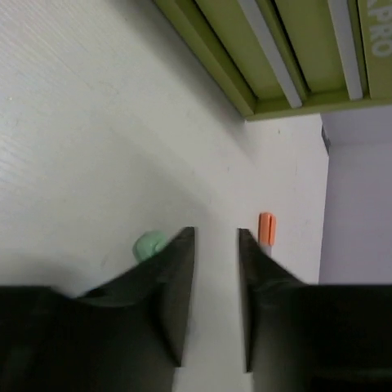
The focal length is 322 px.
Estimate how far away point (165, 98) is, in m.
0.265
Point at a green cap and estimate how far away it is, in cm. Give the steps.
Location: (147, 246)
Edge pixels: (133, 254), (165, 234)
Span in the image = sqrt((165 - 133)^2 + (254 - 234)^2) = 38 px
Physical span: about 2.7 cm
Distance = focal length * physical span / span in the image = 322 * 2.7 / 38 = 22.9 cm
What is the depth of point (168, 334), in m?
0.084
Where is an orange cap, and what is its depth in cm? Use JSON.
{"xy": [266, 229], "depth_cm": 43.7}
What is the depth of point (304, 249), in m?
0.650
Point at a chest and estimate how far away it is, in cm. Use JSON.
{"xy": [323, 49], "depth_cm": 28.7}
